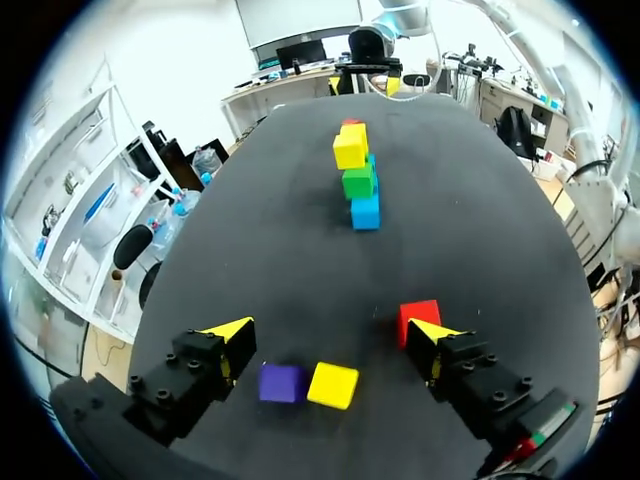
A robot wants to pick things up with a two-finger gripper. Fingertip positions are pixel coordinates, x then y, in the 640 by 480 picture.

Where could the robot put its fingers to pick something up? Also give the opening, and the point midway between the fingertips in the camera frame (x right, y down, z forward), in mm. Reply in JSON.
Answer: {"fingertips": [[324, 424], [340, 343]], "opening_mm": 75, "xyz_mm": [3, 114, 144]}

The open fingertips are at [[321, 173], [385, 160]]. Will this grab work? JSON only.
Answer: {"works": true}

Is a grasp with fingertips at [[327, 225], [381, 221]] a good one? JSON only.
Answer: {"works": false, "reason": "misses"}

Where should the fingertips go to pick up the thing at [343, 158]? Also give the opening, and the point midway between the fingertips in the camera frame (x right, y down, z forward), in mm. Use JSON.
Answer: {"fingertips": [[329, 165], [377, 161]], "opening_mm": 55, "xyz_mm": [26, -93, 227]}

